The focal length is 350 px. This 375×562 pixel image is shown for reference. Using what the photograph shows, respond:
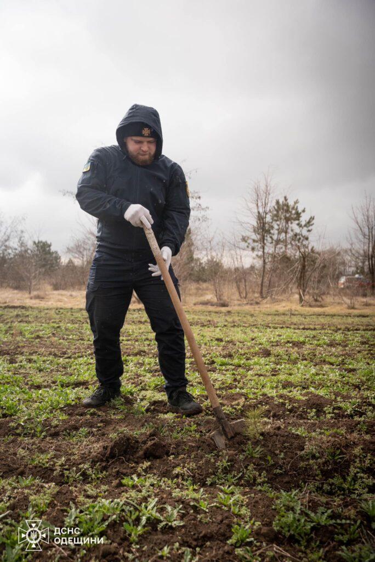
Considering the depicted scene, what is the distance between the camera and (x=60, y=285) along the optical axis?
30188 millimetres

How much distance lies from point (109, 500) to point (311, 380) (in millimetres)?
2837

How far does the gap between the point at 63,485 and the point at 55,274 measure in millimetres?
31555

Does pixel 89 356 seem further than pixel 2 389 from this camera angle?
Yes

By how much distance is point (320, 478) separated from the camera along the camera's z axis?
205 cm

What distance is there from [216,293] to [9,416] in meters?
15.3

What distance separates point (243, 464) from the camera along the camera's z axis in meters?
2.19

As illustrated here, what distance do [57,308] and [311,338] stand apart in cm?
992

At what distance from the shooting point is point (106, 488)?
1.97 metres

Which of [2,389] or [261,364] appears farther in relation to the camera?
[261,364]

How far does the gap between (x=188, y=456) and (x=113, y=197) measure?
2003mm

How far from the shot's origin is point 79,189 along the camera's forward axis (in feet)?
9.68

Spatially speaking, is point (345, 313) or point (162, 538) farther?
point (345, 313)

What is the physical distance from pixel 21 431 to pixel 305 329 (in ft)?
22.5

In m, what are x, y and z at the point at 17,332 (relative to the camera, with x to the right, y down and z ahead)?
(-3.41, 1.04, 7.00)

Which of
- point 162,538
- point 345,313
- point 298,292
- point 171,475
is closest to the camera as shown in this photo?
point 162,538

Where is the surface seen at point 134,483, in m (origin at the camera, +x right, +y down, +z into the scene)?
(-0.31, 1.17, 2.01)

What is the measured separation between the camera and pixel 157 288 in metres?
3.05

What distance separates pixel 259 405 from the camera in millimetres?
3180

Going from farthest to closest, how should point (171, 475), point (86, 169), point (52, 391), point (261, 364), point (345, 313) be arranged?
point (345, 313), point (261, 364), point (52, 391), point (86, 169), point (171, 475)

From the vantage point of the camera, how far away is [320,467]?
2.13 m

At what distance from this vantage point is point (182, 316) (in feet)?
8.57

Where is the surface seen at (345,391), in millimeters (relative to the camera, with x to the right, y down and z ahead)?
(1623, 1138, 3596)
